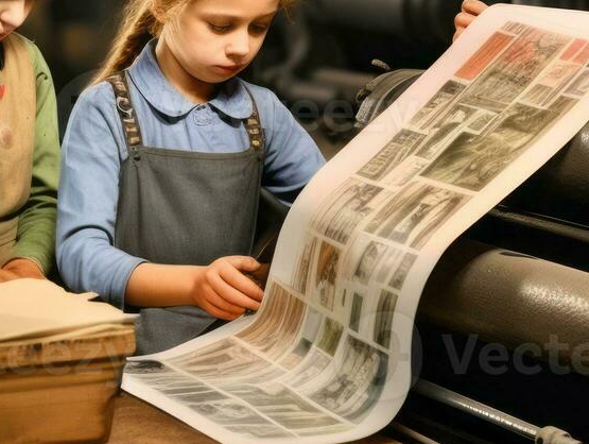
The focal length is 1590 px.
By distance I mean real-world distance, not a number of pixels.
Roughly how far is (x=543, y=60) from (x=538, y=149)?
0.18 m

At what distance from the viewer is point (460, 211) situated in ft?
5.56

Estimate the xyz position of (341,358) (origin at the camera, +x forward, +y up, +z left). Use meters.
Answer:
(1.82, -0.16, -0.05)

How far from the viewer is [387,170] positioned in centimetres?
189

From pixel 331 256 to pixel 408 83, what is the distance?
0.34 metres

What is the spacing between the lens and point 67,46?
4779 millimetres

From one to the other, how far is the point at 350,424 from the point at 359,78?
2.81 metres

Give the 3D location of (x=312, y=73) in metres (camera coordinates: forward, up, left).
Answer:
(4.66, 0.43, -0.05)

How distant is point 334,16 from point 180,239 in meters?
2.52

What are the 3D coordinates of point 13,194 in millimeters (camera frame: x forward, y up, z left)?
(2148, 37, 376)

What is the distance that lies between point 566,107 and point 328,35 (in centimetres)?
298

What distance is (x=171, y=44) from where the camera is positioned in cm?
208

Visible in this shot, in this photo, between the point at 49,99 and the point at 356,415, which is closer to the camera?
the point at 356,415

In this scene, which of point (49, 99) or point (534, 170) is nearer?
point (534, 170)

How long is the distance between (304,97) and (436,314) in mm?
2804

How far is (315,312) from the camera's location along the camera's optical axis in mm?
1881

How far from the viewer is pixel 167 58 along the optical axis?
6.94 ft

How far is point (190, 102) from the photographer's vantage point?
6.91 feet

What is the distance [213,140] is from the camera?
2.12 meters

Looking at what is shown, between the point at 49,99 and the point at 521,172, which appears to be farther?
the point at 49,99

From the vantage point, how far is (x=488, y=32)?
1.99 meters
